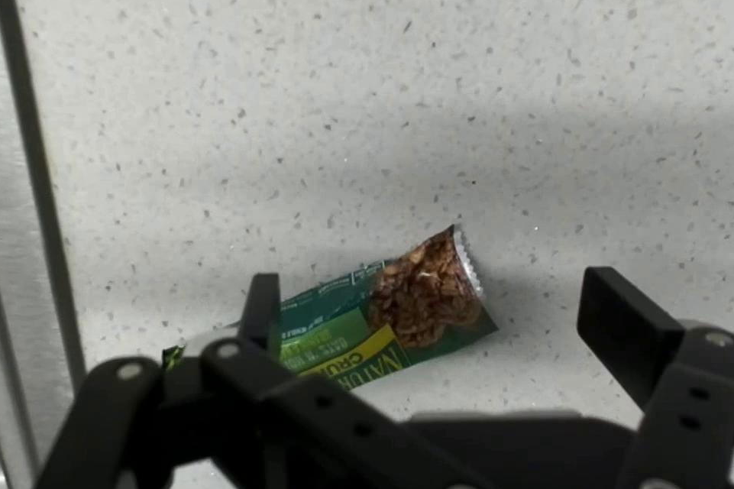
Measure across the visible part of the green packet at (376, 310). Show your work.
True size ≈ 4.2 cm
Endpoints: (358, 269), (402, 369)
Size in the image = sqrt((402 - 358)^2 + (369 - 269)^2) = 109 px
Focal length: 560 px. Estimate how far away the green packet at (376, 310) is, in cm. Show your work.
Depth = focal length * true size / size in the image = 560 * 4.2 / 109 = 21.6 cm
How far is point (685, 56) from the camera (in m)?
0.187
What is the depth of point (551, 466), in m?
0.083
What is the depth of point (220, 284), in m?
0.226
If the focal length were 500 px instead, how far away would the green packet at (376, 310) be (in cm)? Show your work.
Depth = focal length * true size / size in the image = 500 * 4.2 / 109 = 19.3 cm
